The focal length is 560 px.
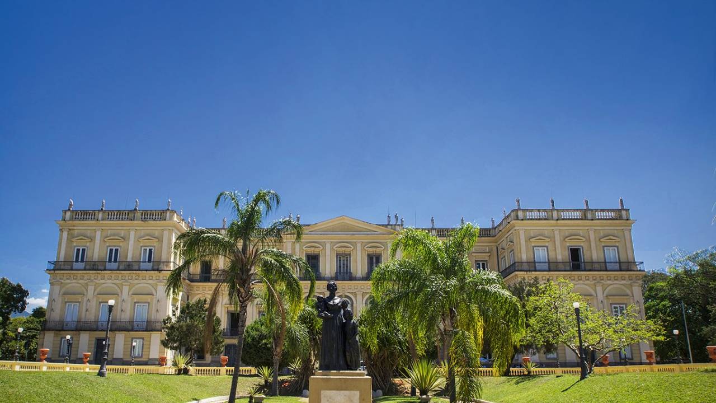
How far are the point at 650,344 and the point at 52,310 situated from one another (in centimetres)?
3793

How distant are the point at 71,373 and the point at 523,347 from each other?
2148cm

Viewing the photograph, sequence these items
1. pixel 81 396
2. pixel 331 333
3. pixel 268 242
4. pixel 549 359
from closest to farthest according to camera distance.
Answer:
pixel 331 333 < pixel 81 396 < pixel 268 242 < pixel 549 359

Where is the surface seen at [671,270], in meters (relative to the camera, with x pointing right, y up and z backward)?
(15.10, -3.30, -27.19)

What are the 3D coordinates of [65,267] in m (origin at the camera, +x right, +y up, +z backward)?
(-19.40, -4.35, -37.41)

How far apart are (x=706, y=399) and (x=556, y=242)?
81.2 ft

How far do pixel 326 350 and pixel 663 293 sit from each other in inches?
1354

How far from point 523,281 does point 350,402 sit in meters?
23.1

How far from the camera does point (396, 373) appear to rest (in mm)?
23328

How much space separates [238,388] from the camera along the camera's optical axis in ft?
78.5

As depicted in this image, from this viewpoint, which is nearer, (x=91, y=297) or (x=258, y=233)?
(x=258, y=233)

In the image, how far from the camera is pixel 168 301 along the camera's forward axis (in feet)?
121

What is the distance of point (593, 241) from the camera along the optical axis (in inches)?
1473

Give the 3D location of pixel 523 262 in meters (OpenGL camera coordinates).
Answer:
(10.75, -3.95, -36.72)

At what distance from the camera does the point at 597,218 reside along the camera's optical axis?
38031 millimetres

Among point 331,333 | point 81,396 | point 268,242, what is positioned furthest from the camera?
point 268,242

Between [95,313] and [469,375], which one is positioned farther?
[95,313]

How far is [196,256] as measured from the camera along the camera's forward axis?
1727cm

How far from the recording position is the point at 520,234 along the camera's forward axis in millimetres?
37250

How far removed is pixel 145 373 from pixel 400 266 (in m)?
12.6

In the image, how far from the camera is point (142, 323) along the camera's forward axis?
119ft

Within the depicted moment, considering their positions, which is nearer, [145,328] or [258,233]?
[258,233]

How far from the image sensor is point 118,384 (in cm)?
1781
